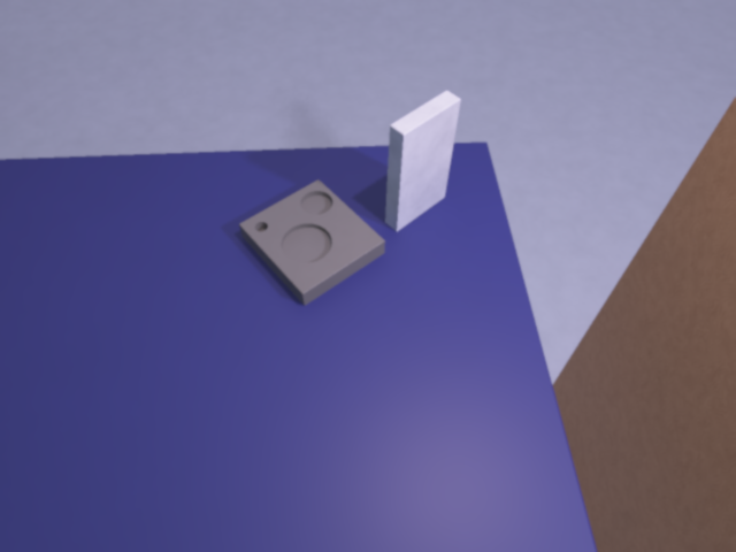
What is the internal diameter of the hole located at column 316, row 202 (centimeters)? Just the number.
3.5

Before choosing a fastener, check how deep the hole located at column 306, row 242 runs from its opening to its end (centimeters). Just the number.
0.6

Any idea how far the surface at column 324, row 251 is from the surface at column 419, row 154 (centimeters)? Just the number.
13.5

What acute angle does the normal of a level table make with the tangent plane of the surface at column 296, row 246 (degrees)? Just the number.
90

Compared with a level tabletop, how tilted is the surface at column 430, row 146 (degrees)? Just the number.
90

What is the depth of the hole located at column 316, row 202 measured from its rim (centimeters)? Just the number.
0.7

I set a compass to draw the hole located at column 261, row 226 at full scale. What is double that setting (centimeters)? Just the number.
1.3

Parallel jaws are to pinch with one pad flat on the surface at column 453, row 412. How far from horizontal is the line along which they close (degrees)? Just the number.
90

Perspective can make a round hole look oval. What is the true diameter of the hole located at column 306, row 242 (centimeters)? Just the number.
5.2

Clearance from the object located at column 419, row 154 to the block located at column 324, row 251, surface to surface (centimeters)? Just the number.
2.8

